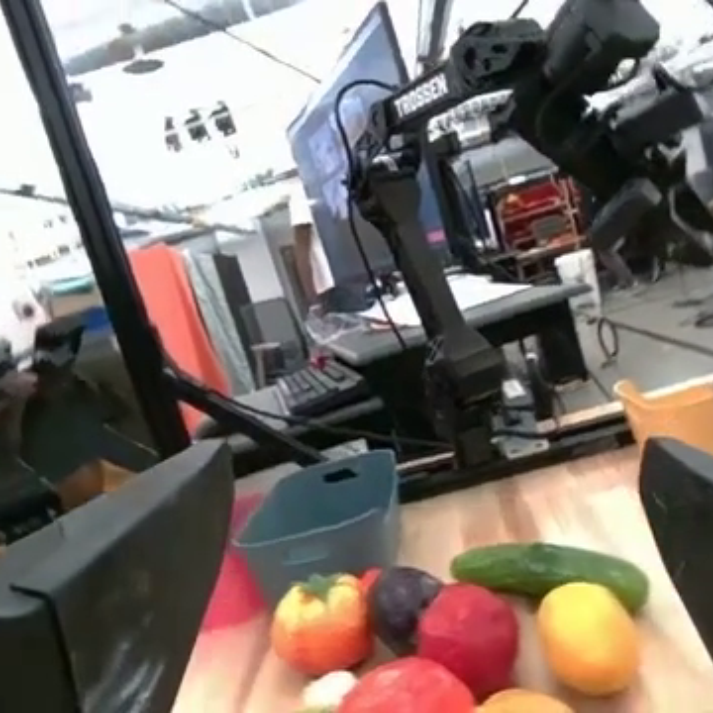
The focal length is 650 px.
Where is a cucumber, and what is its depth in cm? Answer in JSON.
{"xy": [525, 571], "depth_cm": 49.7}
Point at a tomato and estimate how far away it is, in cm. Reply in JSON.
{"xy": [319, 632], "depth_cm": 46.6}
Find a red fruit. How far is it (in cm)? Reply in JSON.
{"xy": [470, 624], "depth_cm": 40.6}
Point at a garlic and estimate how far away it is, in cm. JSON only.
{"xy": [333, 682], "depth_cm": 42.5}
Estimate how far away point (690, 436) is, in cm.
60.8
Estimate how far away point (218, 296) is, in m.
4.923
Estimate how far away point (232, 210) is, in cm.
501.7
